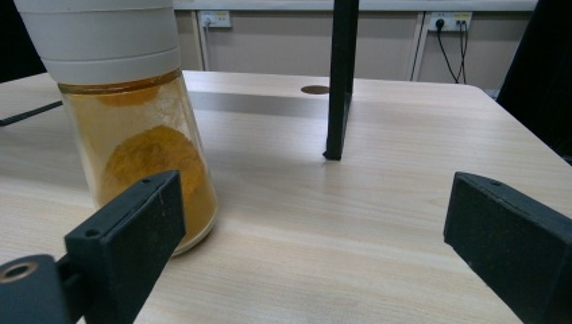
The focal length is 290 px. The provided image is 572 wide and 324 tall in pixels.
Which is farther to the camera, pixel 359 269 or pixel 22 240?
pixel 22 240

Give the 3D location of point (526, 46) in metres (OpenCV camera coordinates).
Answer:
(0.880, -0.425, 1.060)

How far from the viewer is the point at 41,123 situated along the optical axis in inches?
15.50

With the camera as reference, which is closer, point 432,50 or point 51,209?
point 51,209

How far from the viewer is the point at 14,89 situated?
0.537 meters

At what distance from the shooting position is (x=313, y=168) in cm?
28.7

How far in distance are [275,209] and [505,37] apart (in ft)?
5.255

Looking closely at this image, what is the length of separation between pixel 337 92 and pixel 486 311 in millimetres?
188

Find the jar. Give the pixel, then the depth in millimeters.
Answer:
[131, 127], 152 millimeters

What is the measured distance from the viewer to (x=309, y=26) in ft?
4.877

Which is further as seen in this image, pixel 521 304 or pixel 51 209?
pixel 51 209

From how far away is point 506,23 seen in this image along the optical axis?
1.295 meters

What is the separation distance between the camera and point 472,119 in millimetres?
385

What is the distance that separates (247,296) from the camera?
16.7 cm

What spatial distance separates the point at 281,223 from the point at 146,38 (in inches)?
5.76

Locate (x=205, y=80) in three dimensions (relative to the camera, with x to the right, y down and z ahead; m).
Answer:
(-0.154, -0.162, 0.570)

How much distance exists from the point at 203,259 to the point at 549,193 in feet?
0.939

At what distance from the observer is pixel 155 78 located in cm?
15.0
